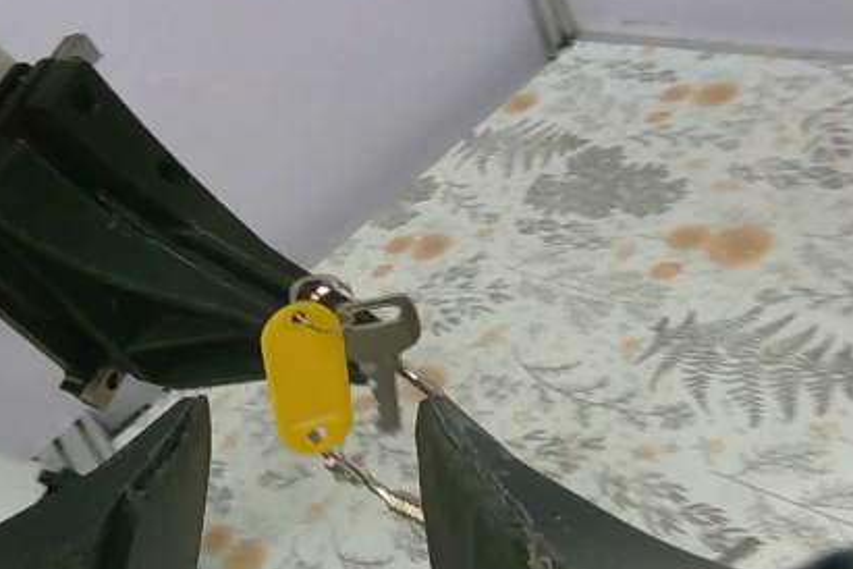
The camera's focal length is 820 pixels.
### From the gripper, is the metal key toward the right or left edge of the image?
Right.

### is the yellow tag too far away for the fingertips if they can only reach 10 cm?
No.

